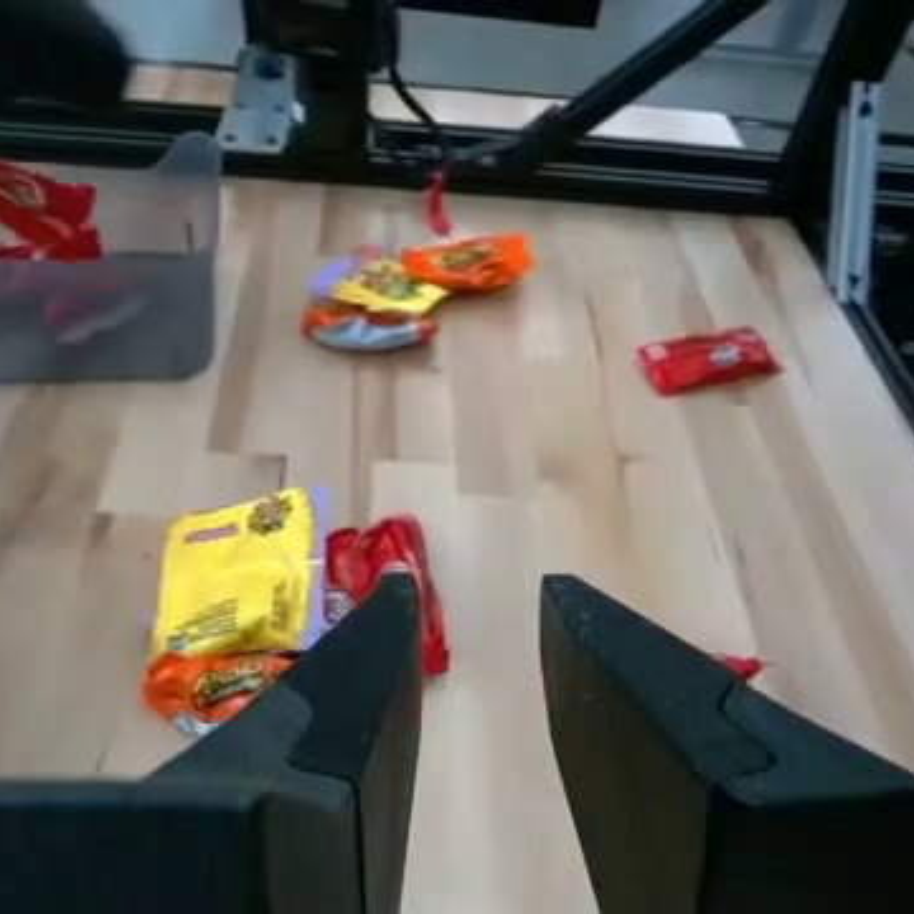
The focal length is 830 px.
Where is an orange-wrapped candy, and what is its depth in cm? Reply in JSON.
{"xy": [478, 265], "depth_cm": 53.2}
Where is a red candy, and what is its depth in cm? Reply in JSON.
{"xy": [686, 364], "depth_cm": 49.0}
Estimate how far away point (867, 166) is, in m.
0.574
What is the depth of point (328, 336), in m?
0.482
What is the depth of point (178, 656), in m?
0.327
